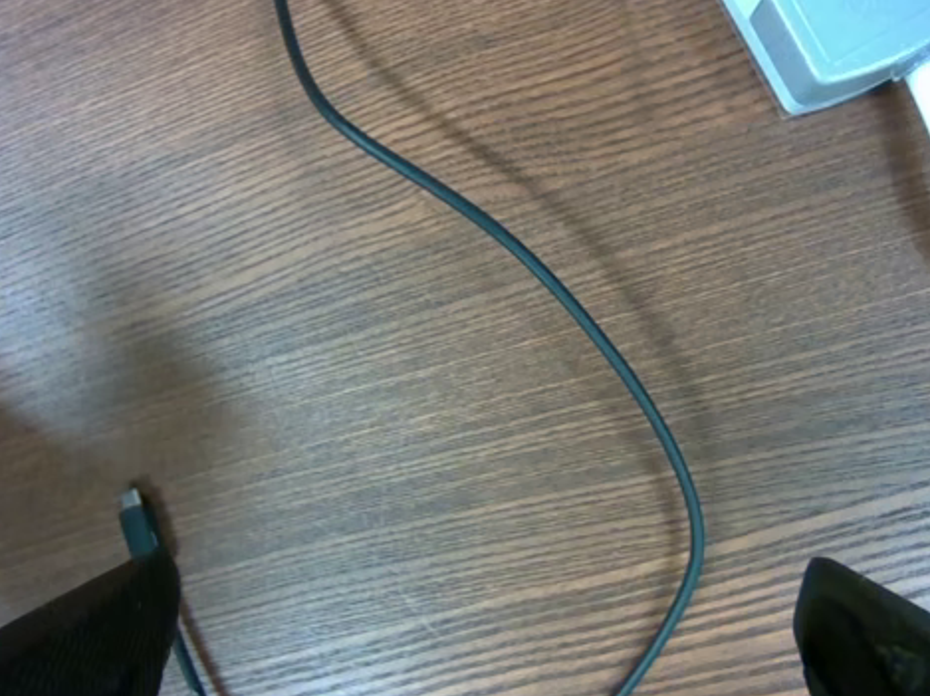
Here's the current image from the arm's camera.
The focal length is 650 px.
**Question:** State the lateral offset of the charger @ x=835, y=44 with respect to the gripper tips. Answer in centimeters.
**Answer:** Looks like 9.0 centimeters to the right.

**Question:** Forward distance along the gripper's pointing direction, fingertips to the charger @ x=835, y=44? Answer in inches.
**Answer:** 4.4 inches ahead.

